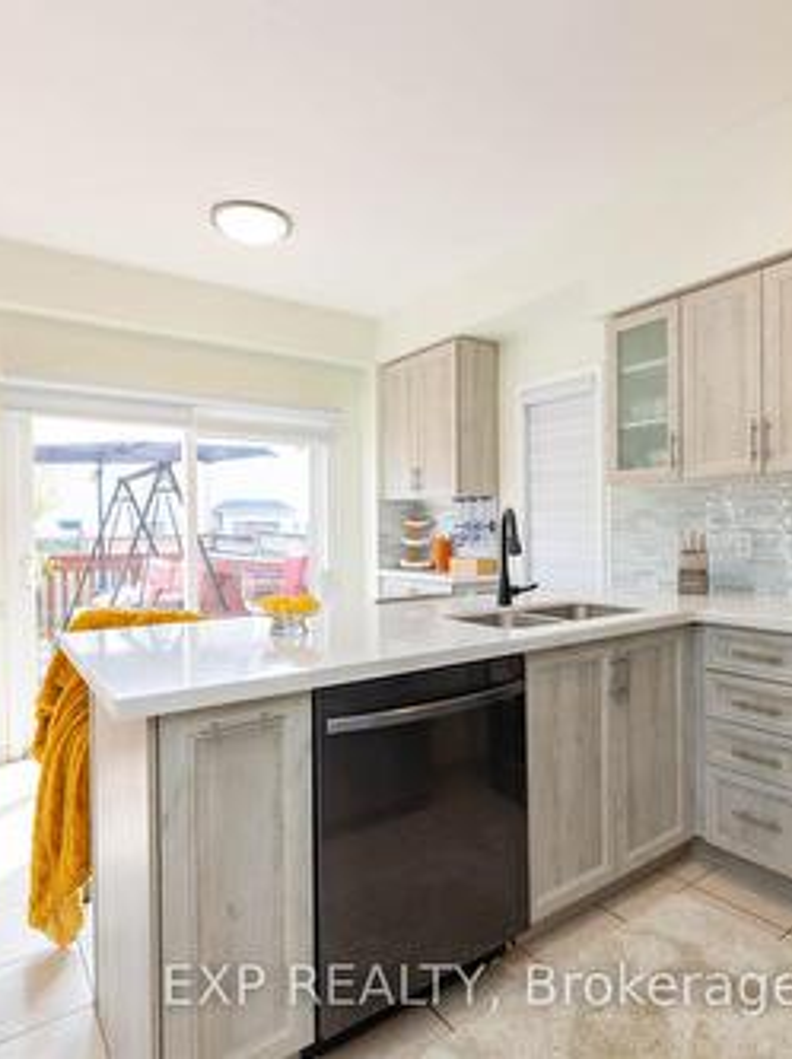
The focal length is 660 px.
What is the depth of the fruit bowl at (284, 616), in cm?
179.6
